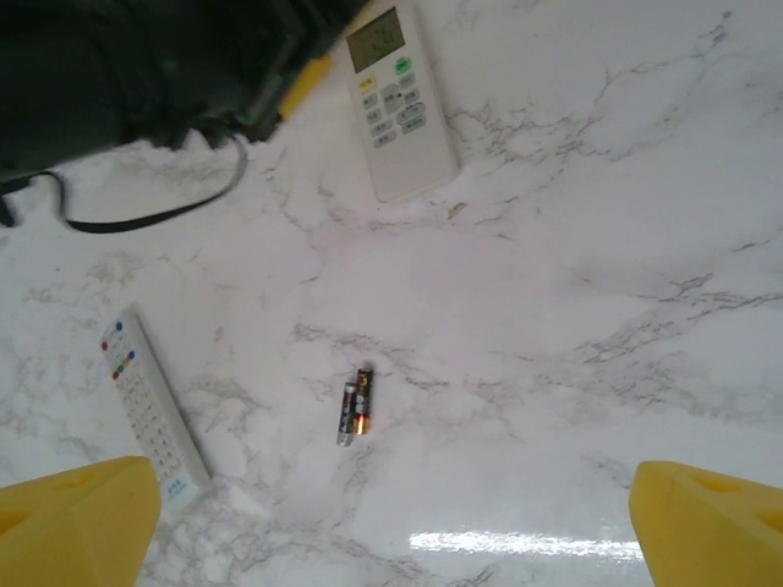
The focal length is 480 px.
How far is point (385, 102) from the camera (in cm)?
29.5
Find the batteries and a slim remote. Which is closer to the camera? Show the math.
Batteries: pixel (356, 404), depth ≈ 31.8 cm
Slim remote: pixel (147, 410), depth ≈ 40.9 cm
Depths: 31.8 < 40.9
Answer: batteries
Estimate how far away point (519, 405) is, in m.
0.274
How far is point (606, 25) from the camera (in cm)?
24.9
